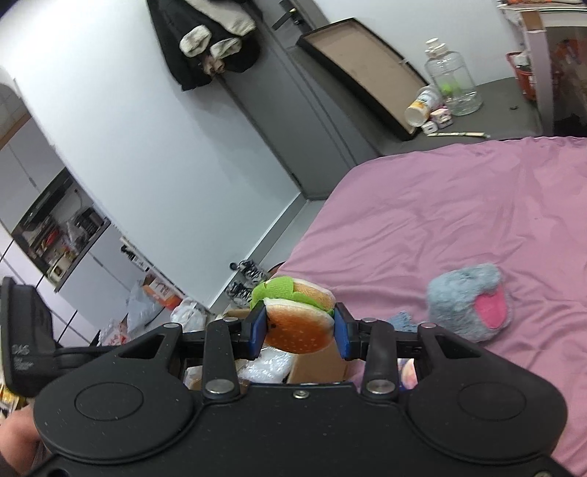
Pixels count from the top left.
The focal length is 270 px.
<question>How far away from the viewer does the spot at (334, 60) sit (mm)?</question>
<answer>roughly 602 mm</answer>
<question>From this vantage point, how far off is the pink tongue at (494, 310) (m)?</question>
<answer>roughly 0.191 m</answer>
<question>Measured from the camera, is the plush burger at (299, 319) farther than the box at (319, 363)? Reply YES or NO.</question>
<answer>NO</answer>
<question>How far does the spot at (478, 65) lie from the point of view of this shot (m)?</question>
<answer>roughly 0.623 m</answer>
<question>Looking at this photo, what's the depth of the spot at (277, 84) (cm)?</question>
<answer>roughly 117.1 cm</answer>
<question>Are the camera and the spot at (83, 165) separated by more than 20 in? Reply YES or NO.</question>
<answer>YES</answer>
